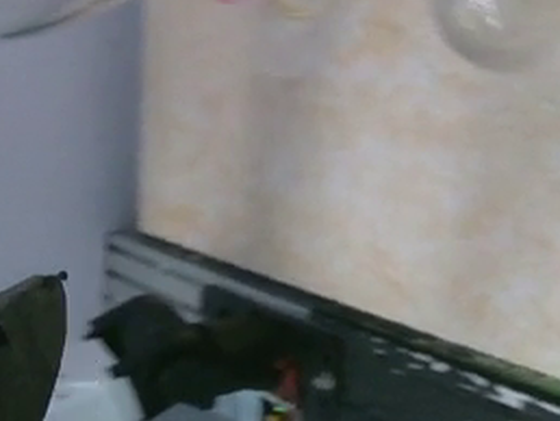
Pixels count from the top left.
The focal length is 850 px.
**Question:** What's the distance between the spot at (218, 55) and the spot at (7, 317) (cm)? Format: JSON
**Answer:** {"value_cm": 66.9}

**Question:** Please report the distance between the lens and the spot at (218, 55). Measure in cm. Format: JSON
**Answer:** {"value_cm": 77.6}

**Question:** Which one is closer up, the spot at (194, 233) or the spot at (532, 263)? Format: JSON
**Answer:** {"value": "spot at (532, 263)"}

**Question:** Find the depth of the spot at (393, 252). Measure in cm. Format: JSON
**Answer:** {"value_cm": 61.6}

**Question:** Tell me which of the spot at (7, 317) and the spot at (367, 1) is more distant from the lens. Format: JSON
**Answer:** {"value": "spot at (367, 1)"}

